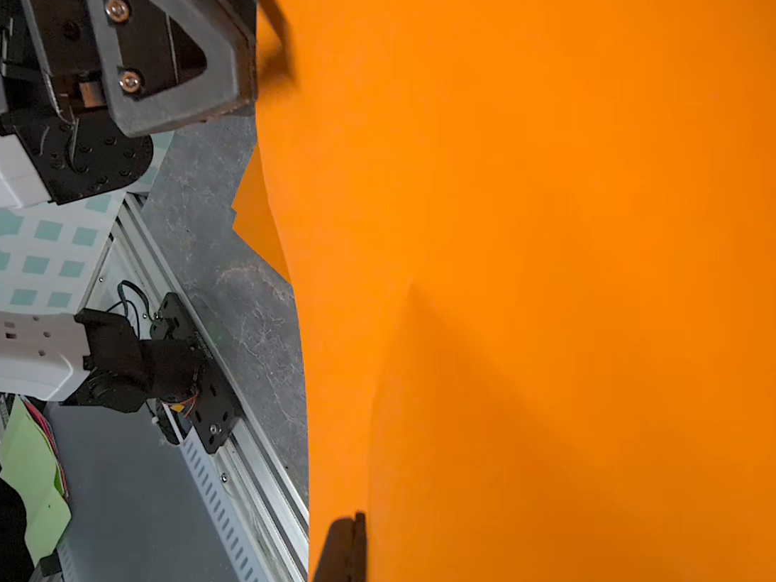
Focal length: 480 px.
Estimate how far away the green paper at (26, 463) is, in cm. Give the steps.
True size ≈ 23.6 cm
Endpoints: (9, 416), (56, 544)
Apparent size = sqrt((56 - 9)^2 + (544 - 416)^2) = 136 px
Depth = focal length * true size / apparent size = 480 * 23.6 / 136 = 83.3 cm
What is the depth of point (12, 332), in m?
0.394
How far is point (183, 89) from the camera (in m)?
0.153
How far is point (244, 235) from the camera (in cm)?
54.1
